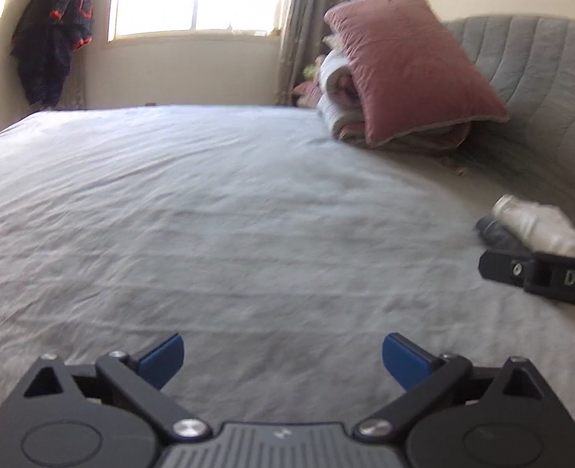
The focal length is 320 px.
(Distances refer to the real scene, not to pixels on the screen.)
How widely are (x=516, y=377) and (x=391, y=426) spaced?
0.051 meters

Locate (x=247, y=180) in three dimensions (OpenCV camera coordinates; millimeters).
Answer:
(-75, -100, 586)

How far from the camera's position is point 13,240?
0.335 meters

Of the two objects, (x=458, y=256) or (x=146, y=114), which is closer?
(x=458, y=256)

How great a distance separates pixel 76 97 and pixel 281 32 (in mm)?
1754

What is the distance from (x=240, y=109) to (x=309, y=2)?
4.501ft

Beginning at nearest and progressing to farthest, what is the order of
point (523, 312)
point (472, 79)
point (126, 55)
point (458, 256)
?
point (523, 312) → point (458, 256) → point (472, 79) → point (126, 55)

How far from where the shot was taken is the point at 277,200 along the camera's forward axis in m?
0.525

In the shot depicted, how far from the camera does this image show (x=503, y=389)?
64 mm

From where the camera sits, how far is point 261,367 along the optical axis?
0.785 feet

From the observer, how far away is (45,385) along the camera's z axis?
0.066 metres

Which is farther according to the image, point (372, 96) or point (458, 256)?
point (372, 96)

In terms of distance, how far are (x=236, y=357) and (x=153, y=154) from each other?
0.599 m

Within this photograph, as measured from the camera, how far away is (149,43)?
2043 mm

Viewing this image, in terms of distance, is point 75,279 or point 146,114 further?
point 146,114

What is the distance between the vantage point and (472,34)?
987 mm

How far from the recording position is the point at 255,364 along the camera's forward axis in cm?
24.1

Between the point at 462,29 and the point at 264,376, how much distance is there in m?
1.559

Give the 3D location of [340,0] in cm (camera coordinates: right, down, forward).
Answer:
(42.2, -185.7, 197.4)

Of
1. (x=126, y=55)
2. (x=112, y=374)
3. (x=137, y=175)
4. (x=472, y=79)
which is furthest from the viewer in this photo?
(x=126, y=55)

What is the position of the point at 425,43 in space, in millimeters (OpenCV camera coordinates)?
(394, -555, 727)

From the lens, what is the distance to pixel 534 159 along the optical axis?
0.700 meters

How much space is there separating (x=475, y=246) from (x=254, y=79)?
2.322m
